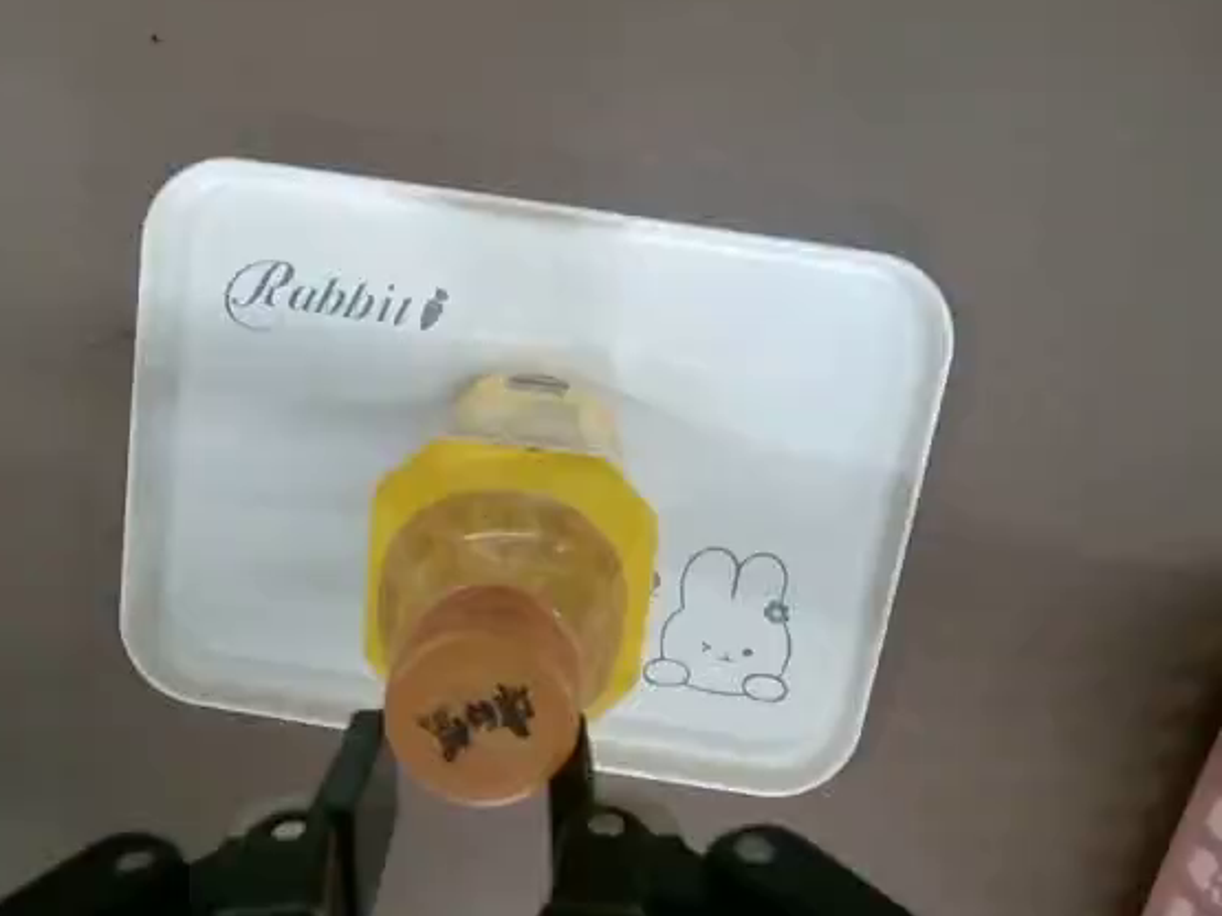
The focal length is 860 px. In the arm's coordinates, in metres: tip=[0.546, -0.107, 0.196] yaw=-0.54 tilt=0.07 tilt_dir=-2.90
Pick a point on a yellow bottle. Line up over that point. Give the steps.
Yellow bottle: pixel (509, 531)
Spot straight below the gripper: (473, 747)
Offset right in the picture: about 0.007 m
Offset up in the picture: about 0.038 m
Picture right, in the arm's axes = (cos(yaw), sin(yaw)) = (cos(-0.54), sin(-0.54)) = (0.858, -0.514)
Picture up, in the arm's axes = (-sin(yaw), cos(yaw)) = (0.514, 0.858)
Move = offset right * picture right + offset up * picture up = 0.007 * (0.858, -0.514) + 0.038 * (0.514, 0.858) = (0.026, 0.029) m
Target = tip + move = (0.546, -0.107) + (0.026, 0.029) = (0.572, -0.078) m
Distance to move = sqrt(0.026^2 + 0.029^2) = 0.039 m
Lined up before moving (within 0.02 m)? 0.039 >= 0.02, so no
